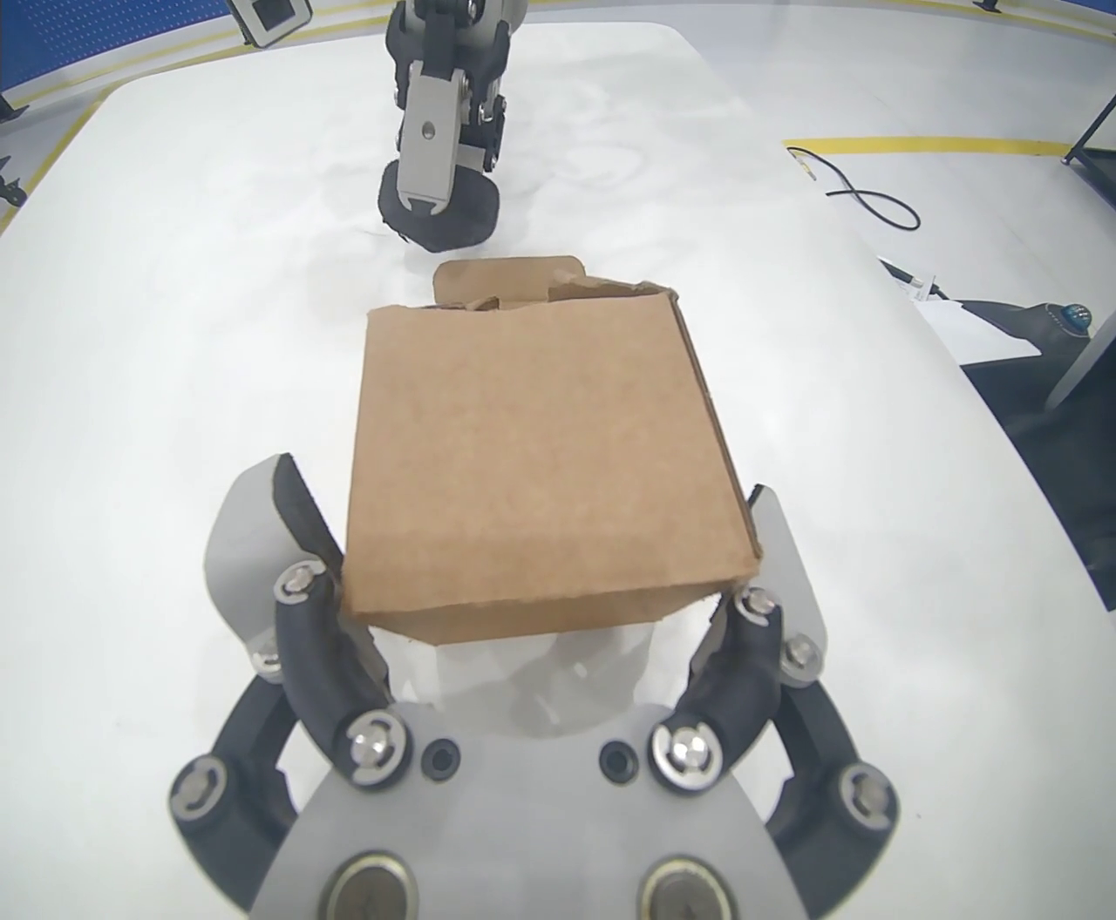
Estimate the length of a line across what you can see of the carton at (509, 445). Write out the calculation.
True span ≈ 8.1 cm
Opposite edges: (353, 462), (720, 424)
Span in the image = √((720 - 353)² + (462 - 424)²) = 369 px
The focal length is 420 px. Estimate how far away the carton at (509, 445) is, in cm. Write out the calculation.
Depth = focal length × true span / span in the image = 420 × 8.1 / 369 = 9.2 cm
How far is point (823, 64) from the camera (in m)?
1.62
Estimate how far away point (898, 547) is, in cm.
16.1
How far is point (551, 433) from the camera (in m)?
0.09
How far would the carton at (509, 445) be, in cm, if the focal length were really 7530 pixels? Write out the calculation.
Depth = focal length × true span / span in the image = 7530 × 8.1 / 369 = 165.3 cm
